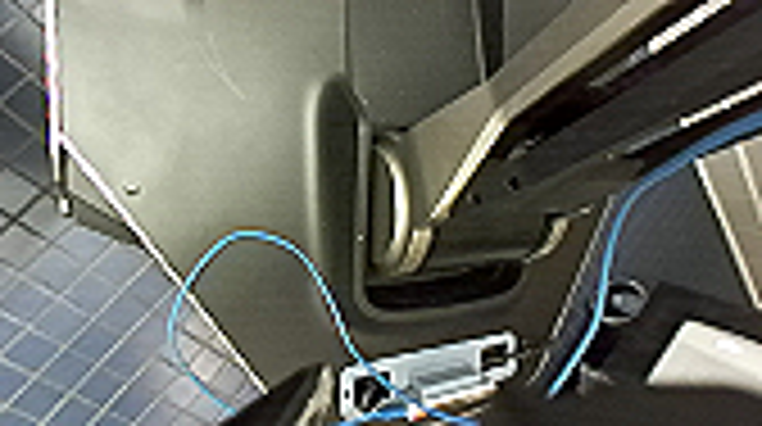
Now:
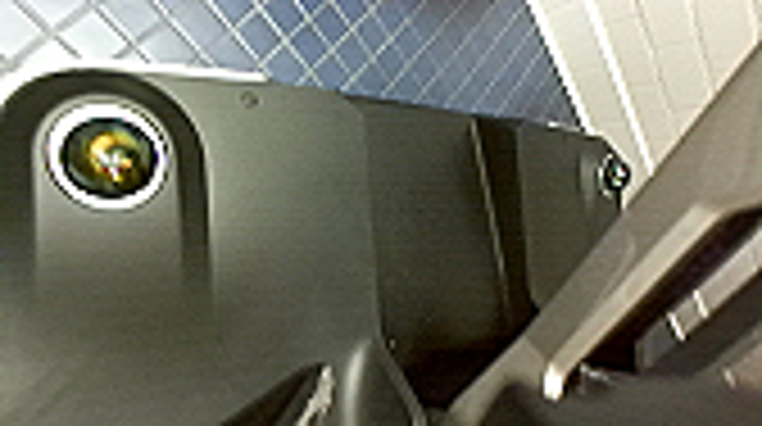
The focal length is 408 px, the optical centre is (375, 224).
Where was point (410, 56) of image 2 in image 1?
out of view
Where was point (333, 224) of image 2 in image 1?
out of view
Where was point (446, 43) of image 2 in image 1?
out of view
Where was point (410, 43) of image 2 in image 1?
out of view
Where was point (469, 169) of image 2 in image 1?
out of view
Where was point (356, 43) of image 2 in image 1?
out of view
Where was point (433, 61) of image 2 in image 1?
out of view
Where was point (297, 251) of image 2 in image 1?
out of view
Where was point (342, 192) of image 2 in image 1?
out of view
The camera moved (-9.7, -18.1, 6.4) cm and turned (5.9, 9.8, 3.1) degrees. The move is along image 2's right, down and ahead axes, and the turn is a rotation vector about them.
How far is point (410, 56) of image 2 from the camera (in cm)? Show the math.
Match in image 1: out of view, so can't triangulate
Estimated depth ≈ 70.1 cm
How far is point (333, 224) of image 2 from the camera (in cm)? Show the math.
Match in image 1: out of view, so can't triangulate
Estimated depth ≈ 30.7 cm
